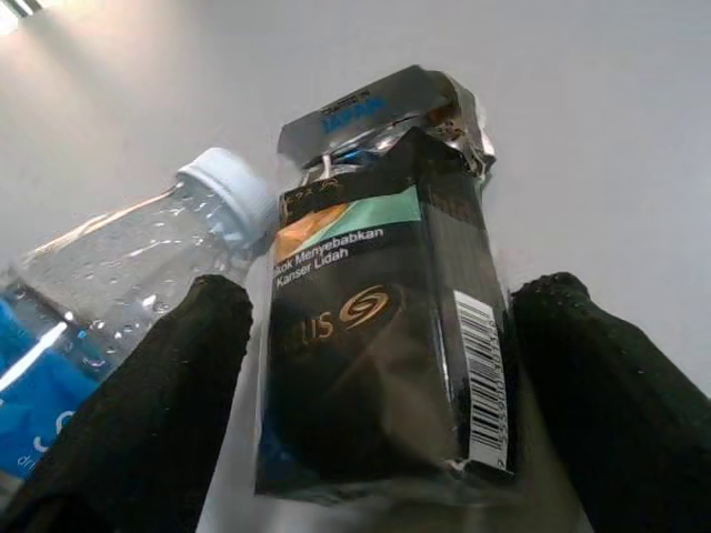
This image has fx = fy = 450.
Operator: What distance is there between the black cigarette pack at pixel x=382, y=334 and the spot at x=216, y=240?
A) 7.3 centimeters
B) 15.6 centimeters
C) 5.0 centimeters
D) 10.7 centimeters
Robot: A)
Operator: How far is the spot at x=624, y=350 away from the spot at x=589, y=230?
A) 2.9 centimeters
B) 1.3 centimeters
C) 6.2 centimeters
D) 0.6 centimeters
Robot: C)
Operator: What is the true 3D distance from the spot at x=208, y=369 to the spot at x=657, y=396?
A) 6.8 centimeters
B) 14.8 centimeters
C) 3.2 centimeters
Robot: A)
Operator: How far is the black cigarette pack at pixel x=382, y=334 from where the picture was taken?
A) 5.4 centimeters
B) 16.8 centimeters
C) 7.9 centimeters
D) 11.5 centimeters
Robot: C)
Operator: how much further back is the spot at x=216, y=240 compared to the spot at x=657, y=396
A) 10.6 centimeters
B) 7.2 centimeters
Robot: B)
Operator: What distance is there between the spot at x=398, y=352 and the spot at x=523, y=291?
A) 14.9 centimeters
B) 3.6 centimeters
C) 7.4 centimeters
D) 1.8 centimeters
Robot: B)
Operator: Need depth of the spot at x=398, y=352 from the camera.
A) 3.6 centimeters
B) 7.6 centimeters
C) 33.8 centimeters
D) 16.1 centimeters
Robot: B)
